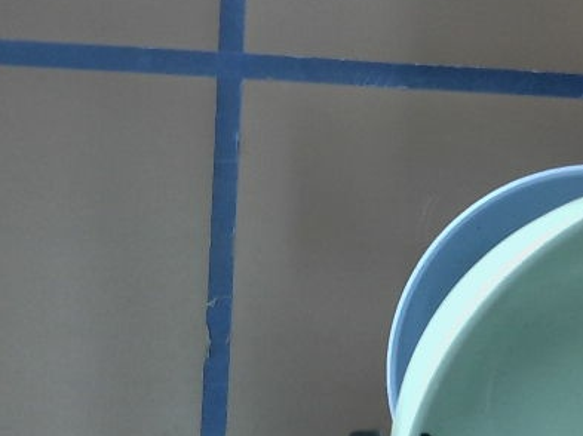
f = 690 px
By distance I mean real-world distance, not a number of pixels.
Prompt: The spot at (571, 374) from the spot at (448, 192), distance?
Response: Looks like 11.5 centimetres.

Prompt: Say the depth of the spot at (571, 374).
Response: The spot at (571, 374) sits about 18.2 centimetres away.

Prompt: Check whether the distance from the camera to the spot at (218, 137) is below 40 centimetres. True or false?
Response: true

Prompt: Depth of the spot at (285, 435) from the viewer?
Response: The camera is 30.3 centimetres from the spot at (285, 435).

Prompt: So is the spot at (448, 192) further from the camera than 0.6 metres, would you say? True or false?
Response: false

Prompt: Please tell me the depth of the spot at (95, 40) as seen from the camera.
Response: Roughly 28.4 centimetres.

